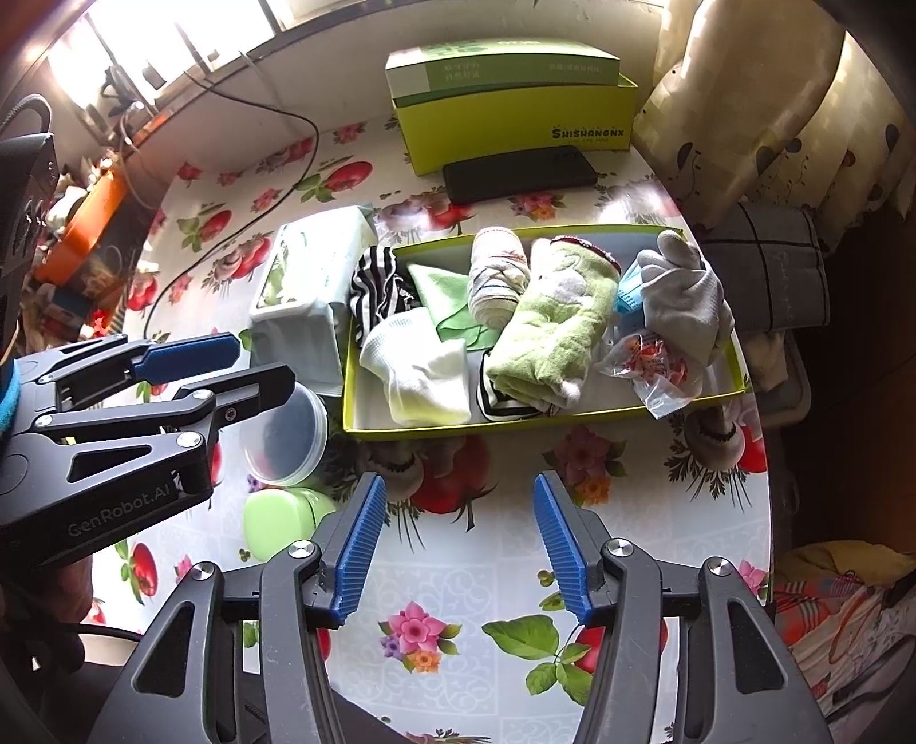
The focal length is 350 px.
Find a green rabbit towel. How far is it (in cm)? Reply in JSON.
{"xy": [539, 363], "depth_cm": 18.6}
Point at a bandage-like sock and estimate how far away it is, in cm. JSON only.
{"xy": [421, 370], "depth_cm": 22.2}
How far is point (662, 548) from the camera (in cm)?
19.5
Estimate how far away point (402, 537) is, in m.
0.230
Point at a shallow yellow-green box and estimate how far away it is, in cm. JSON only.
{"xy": [589, 117], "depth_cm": 29.2}
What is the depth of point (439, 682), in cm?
18.7
